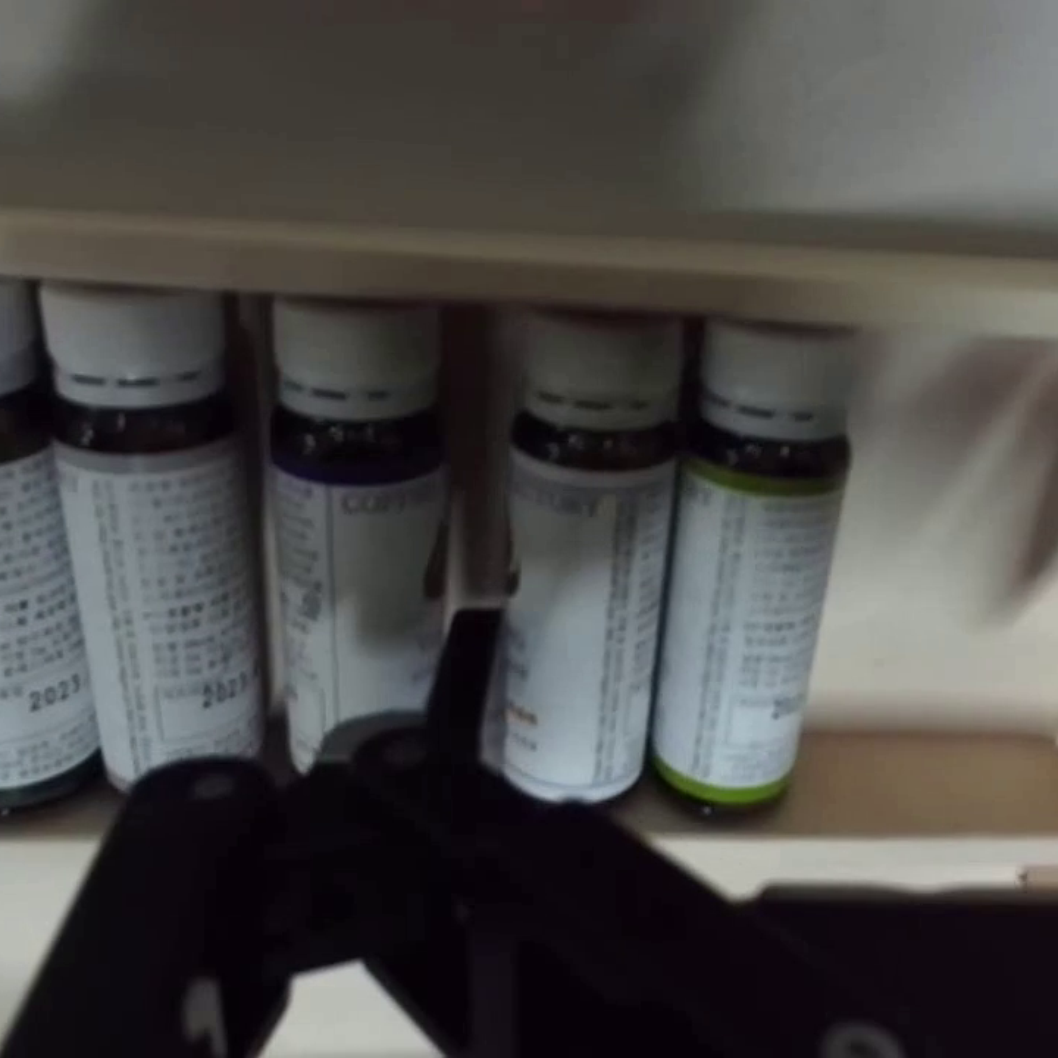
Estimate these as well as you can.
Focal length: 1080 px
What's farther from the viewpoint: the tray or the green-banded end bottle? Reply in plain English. The green-banded end bottle is farther.
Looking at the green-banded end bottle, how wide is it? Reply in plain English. 2.3 cm, roughly.
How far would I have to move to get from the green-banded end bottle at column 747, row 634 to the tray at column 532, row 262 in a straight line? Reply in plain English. approx 6.2 cm
